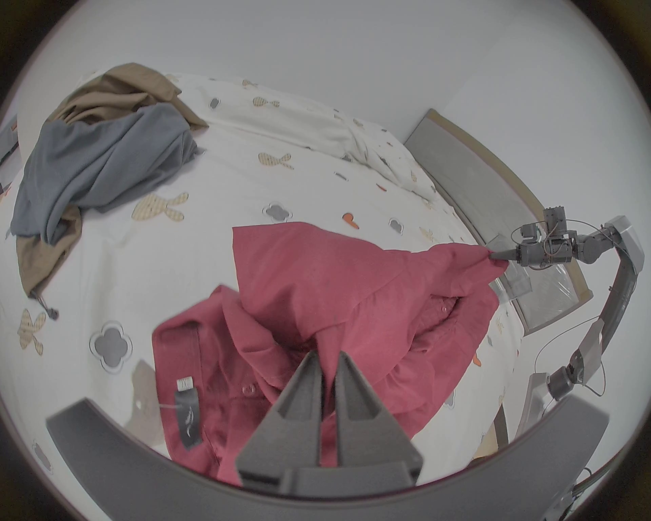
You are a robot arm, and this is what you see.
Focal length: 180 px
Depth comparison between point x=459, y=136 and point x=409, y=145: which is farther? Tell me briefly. Checking point x=459, y=136 against point x=409, y=145, the farther from the camera turns out to be point x=409, y=145.
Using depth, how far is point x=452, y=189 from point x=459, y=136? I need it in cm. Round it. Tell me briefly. The direct distance between point x=452, y=189 and point x=459, y=136 works out to 36 centimeters.
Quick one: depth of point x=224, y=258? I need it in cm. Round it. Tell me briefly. Looking through the camera, point x=224, y=258 is about 19 centimeters away.
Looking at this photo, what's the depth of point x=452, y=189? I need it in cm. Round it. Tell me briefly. The range from the camera to point x=452, y=189 is 90 centimeters.
